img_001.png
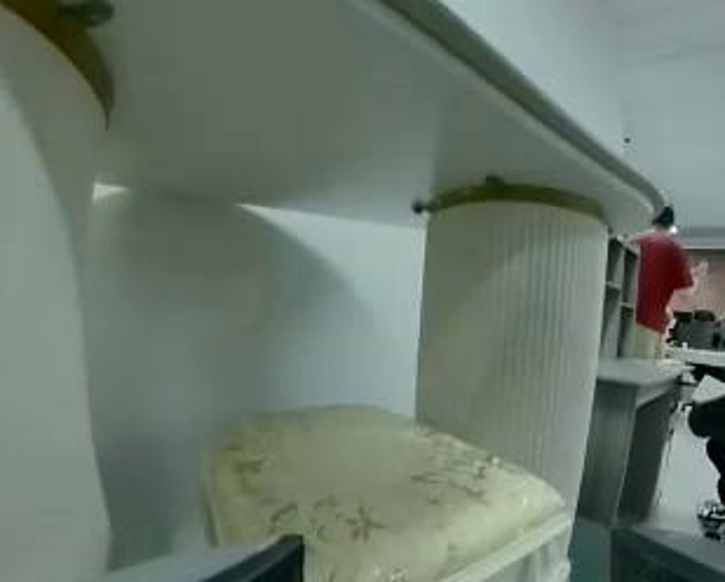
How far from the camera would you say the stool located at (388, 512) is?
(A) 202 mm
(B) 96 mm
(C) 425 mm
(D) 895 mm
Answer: (A)
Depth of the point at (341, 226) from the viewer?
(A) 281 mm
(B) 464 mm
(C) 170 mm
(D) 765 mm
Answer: (D)
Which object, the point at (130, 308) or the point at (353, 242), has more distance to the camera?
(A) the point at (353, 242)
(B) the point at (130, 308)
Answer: (A)
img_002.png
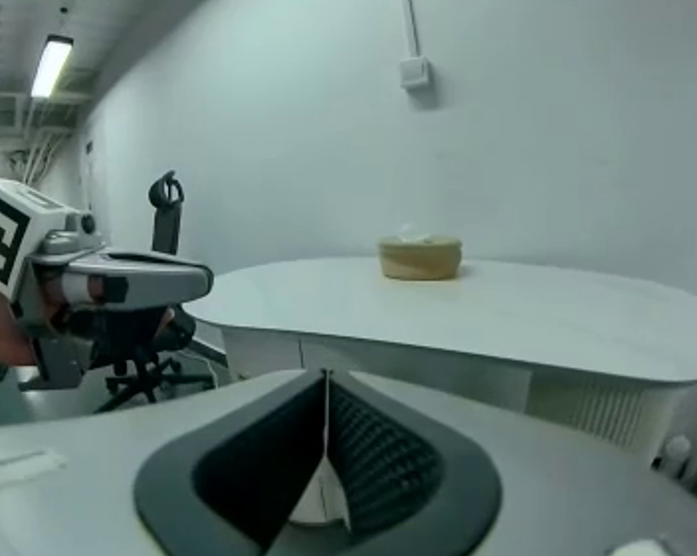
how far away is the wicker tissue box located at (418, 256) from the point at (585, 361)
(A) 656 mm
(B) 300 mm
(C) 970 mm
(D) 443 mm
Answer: (D)
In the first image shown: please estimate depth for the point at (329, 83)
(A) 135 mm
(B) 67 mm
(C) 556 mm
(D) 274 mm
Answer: (D)
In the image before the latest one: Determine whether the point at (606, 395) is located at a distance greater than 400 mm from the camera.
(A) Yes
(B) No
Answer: (A)
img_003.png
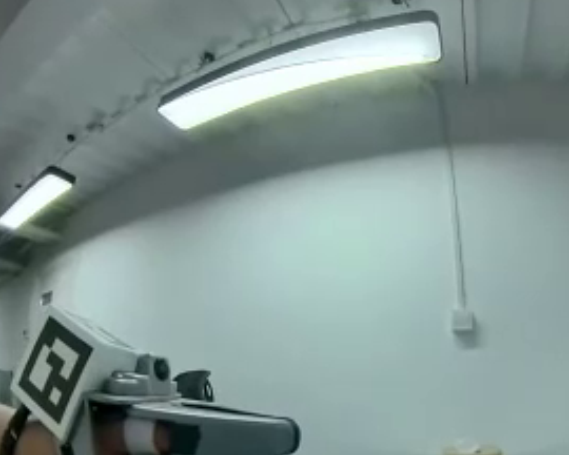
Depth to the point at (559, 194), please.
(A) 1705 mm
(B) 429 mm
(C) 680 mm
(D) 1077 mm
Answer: (D)
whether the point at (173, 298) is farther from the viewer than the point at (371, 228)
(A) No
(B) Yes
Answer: (B)
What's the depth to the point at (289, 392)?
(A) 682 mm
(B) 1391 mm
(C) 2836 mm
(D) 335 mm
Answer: (B)
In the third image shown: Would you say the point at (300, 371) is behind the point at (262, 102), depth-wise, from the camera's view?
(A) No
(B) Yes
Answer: (A)
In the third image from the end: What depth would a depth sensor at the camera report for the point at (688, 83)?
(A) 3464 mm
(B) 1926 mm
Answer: (B)
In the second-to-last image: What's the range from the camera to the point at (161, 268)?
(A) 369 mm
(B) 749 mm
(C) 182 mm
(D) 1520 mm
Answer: (C)
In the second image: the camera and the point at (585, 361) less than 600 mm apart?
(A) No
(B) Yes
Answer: (B)
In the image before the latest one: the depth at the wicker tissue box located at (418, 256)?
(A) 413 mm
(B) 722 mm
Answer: (B)
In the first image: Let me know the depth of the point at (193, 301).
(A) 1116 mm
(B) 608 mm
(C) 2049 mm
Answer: (B)
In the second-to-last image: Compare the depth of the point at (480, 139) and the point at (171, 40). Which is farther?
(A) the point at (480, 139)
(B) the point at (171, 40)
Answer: (B)
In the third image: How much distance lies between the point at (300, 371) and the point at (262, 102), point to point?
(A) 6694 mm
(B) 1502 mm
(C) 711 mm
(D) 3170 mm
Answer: (B)
